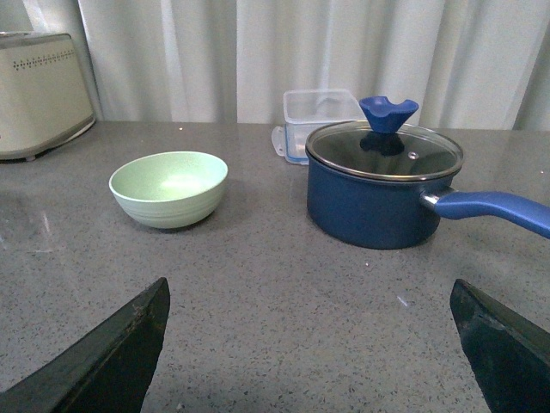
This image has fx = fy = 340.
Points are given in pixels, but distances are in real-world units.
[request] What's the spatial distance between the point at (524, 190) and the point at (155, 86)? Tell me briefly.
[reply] approx 706 millimetres
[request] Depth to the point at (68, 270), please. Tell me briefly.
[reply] 335 millimetres or so.
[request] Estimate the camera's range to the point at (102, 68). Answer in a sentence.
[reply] I'd estimate 695 millimetres.
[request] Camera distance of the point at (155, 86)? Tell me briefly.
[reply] 734 millimetres.
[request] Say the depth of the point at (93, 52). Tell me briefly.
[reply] Roughly 677 millimetres.
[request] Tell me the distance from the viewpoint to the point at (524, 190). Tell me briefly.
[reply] Around 483 millimetres.
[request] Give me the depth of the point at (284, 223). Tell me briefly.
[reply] About 404 millimetres from the camera.
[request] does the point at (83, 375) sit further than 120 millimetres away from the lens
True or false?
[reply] false
